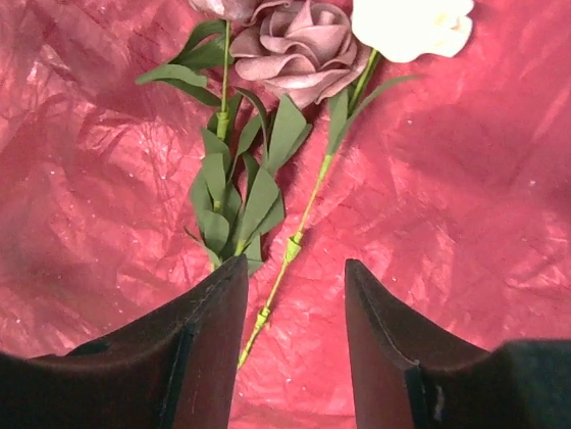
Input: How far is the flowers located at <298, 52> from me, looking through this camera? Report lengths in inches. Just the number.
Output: 6.6
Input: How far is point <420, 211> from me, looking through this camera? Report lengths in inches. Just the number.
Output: 8.1
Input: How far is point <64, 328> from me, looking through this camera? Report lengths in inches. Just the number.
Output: 11.9
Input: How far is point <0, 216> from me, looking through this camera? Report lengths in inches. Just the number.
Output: 11.1
